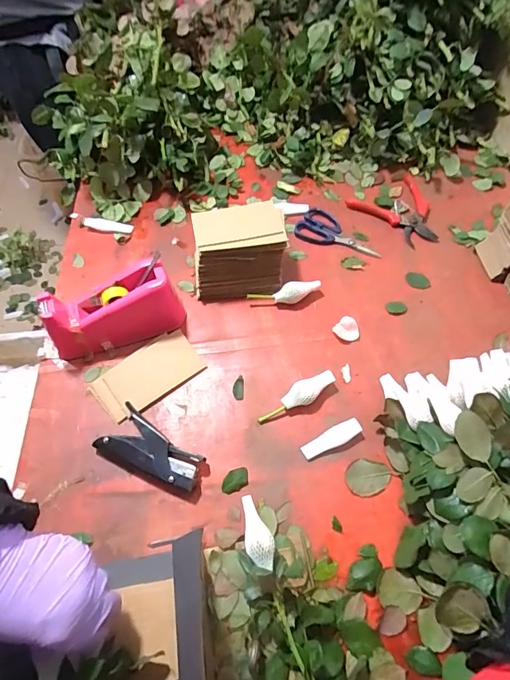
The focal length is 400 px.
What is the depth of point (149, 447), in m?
0.54
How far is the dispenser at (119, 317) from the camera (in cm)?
62.8
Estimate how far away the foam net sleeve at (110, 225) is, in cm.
78.8
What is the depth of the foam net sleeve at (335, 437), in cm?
55.8
